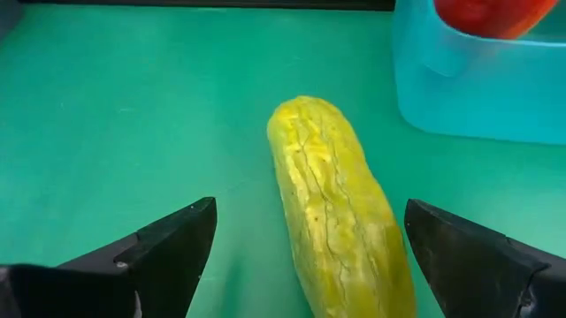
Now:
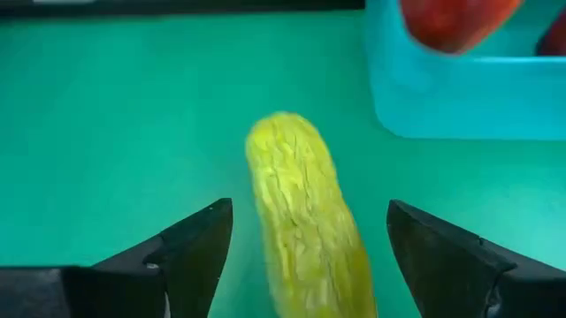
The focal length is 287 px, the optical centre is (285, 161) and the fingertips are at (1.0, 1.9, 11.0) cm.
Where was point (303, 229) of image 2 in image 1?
[334, 203]
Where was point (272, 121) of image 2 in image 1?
[297, 102]
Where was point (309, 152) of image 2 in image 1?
[335, 130]
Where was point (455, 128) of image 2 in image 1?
[486, 125]
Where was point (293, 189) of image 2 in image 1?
[321, 164]
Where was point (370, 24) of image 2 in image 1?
[399, 18]
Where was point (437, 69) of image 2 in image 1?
[470, 53]
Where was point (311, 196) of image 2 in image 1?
[340, 172]
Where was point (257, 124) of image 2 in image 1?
[281, 106]
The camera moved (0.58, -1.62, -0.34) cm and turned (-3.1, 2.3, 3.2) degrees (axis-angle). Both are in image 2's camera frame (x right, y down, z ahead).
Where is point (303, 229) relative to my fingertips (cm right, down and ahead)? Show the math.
Same point in image 1: (334, 203)
Lens distortion: small
Corrected for the turn = (334, 203) rotated by (3.1, -2.3, -3.2) degrees = (324, 185)
Parallax in y = 185 − 229 = -44 px
Pixels from centre = 185 − 161 = 24 px
Depth = (focal length × move down − pixels from centre × move ahead) / parallax = (287 × (-1.62) − 24 × (-0.34)) / (-44) = (-464.94 − (-8.16)) / (-44) = -456.78 / (-44) = 10.4 cm
Right of the camera = (x − centre x) × depth / focal length = (303 − 285) × 10.4 / 287 = 0.7 cm
Down from the camera = (y − centre y) × depth / focal length = (229 − 161) × 10.4 / 287 = 2.5 cm
Offset = (right, down, depth) − fingertips = (0.7, 2.5, 10.4) − (1.0, 1.9, 11.0) = (-0.3, 0.6, -0.6) cm
Is that point where the fingertips would close? yes
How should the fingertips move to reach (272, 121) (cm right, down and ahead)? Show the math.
Same point in image 1: (297, 102)
Lens distortion: small
Corrected for the turn = (297, 102) rotated by (3.1, -2.3, -3.2) degrees = (282, 85)
Parallax in y = 85 − 121 = -36 px
Pixels from centre = 85 − 161 = -76 px
Depth = (focal length × move down − pixels from centre × move ahead) / parallax = (287 × (-1.62) − (-76) × (-0.34)) / (-36) = (-464.94 − 25.84) / (-36) = -490.78 / (-36) = 13.6 cm
Right of the camera = (x − centre x) × depth / focal length = (272 − 285) × 13.6 / 287 = -0.6 cm
Down from the camera = (y − centre y) × depth / focal length = (121 − 161) × 13.6 / 287 = -1.9 cm
Offset = (right, down, depth) − fingertips = (-0.6, -1.9, 13.6) − (1.0, 1.9, 11.0) = (-1.6, -3.8, 2.6) cm
Is that point where the fingertips would close? no
